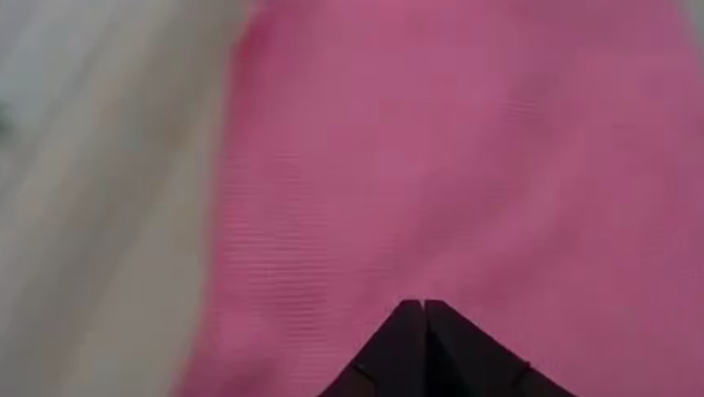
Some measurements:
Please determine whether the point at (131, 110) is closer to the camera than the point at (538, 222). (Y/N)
N
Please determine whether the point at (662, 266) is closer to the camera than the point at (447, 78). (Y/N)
Y
